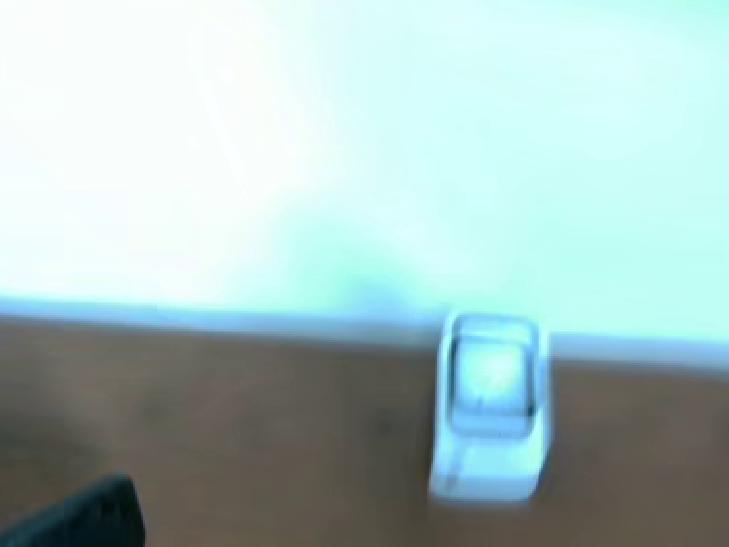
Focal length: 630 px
<question>How far is the spot at (385, 205) from where the picture was taken in mm?</question>
<answer>514 mm</answer>
<question>From this vantage point, how far off is the spot at (383, 391) in mm?</question>
<answer>632 mm</answer>
<question>how far apart the spot at (385, 205) and the spot at (383, 391)
Use mm.</question>
<answer>210 mm</answer>
<question>Camera-to-spot at (4, 55) range in mm?</question>
<answer>465 mm</answer>
<question>Find the depth of the spot at (399, 538). Use mm.</question>
<answer>518 mm</answer>
<question>Estimate the true distance between the spot at (399, 538) and the spot at (198, 24). Use mm.</question>
<answer>419 mm</answer>
<question>distance from camera to the spot at (470, 302) in mm?</question>
<answer>575 mm</answer>
<question>Between the spot at (82, 161) and the spot at (198, 24), which is at greater depth?</question>
<answer>the spot at (82, 161)</answer>
